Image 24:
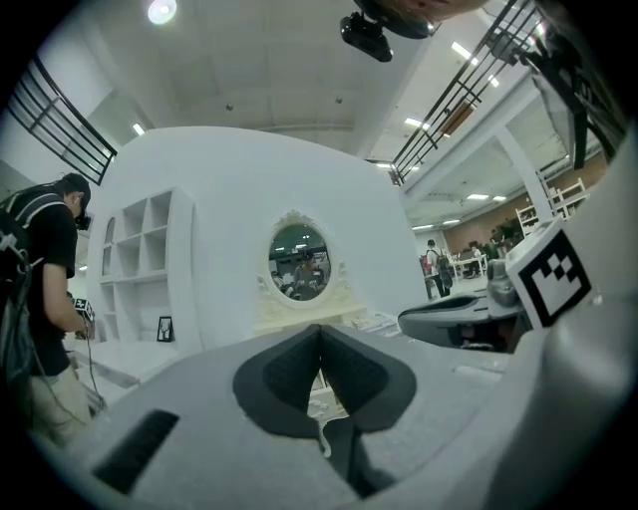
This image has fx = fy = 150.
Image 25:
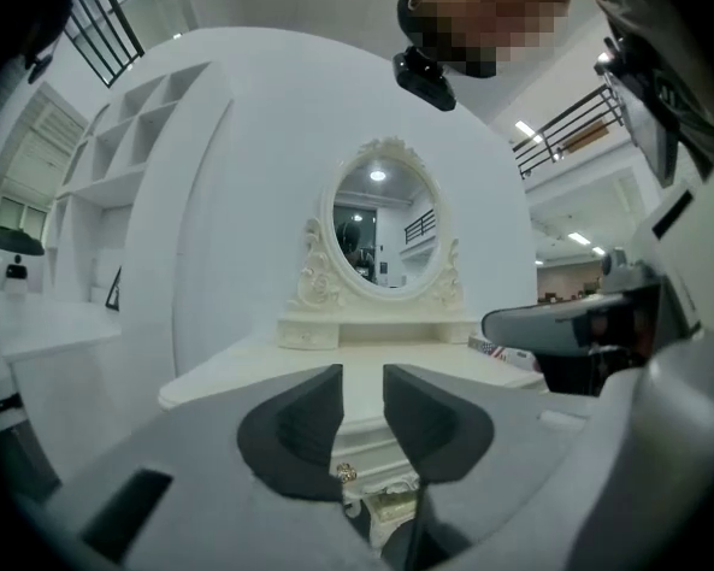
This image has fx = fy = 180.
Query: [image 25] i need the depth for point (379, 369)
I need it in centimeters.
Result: ~39.0 cm
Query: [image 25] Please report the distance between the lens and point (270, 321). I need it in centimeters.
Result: ~59.7 cm
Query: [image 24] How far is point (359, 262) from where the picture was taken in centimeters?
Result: ~111.9 cm
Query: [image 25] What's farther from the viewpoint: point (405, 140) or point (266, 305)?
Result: Point (405, 140)
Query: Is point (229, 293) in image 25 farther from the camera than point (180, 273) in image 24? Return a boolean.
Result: False
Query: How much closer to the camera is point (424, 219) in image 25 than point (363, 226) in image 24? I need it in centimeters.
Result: 46.3 cm
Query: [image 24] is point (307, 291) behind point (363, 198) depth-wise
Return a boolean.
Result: False
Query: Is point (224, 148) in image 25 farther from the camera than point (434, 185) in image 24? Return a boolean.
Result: False
